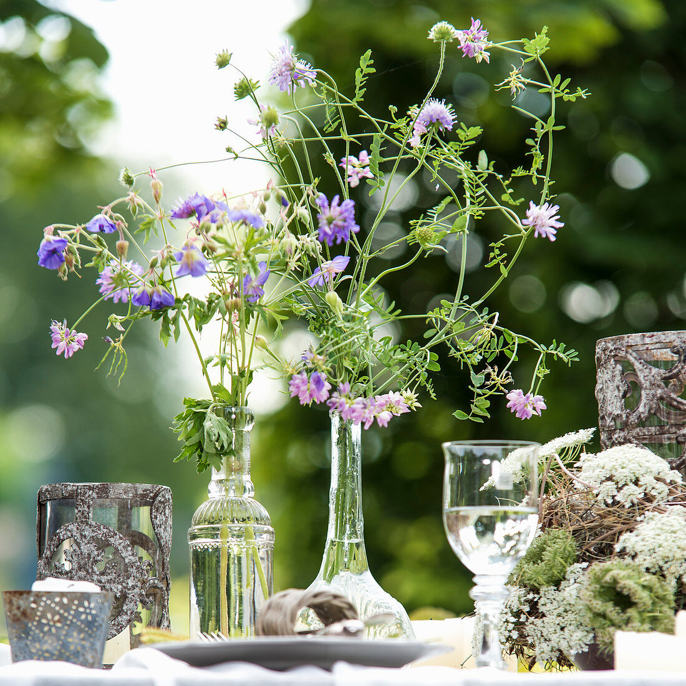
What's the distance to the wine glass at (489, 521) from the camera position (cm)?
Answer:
about 90.2 cm
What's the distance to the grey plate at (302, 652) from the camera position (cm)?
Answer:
about 81.3 cm
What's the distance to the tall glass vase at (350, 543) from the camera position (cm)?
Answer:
about 105.7 cm
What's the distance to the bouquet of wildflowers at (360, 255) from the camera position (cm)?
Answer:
about 107.5 cm
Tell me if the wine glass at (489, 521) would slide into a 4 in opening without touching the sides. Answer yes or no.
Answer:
yes
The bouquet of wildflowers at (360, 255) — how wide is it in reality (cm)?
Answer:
about 24.4 cm
